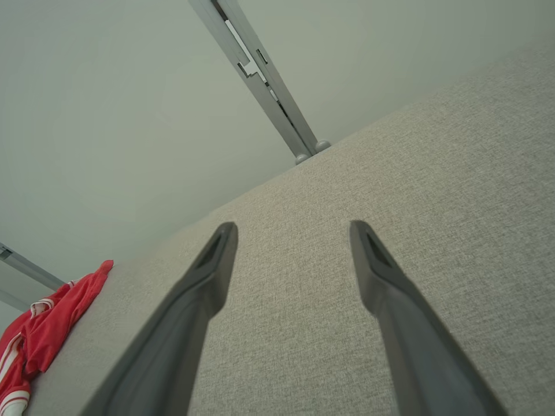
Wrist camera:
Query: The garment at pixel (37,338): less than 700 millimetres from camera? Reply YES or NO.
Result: YES
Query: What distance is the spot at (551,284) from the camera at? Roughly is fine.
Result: 145 millimetres
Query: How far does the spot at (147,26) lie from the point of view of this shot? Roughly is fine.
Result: 522 millimetres
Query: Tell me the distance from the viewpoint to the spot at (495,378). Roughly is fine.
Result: 133 millimetres
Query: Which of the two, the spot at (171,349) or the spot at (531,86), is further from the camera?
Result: the spot at (531,86)
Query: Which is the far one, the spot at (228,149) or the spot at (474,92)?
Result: the spot at (228,149)
